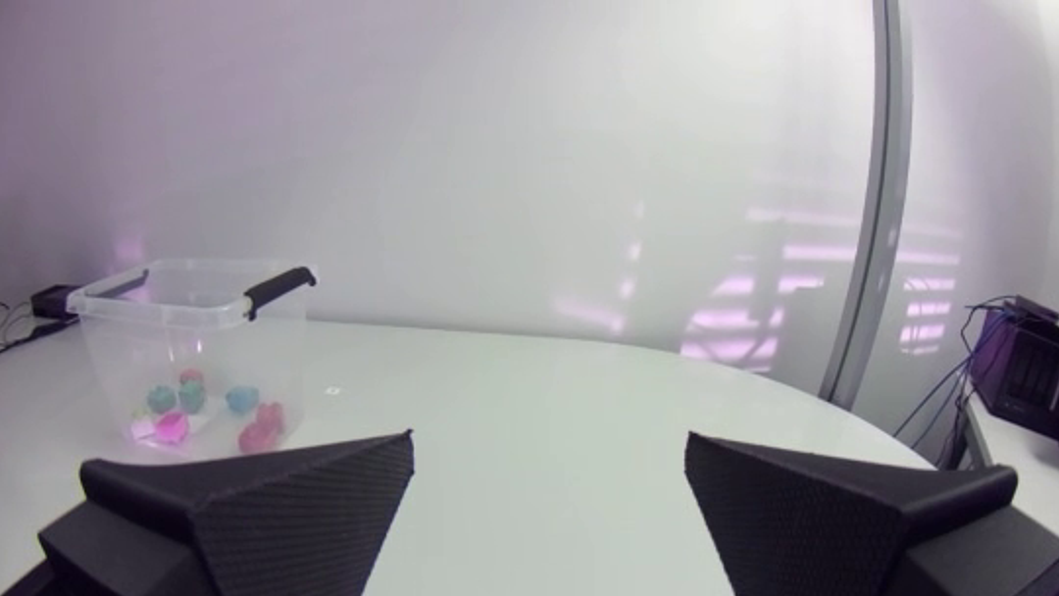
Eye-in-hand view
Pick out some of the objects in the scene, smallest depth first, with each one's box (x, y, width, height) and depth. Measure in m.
- teal toy: [178, 378, 28, 36], 0.291 m
- pink toy: [239, 422, 39, 33], 0.366 m
- pink toy: [255, 402, 29, 33], 0.386 m

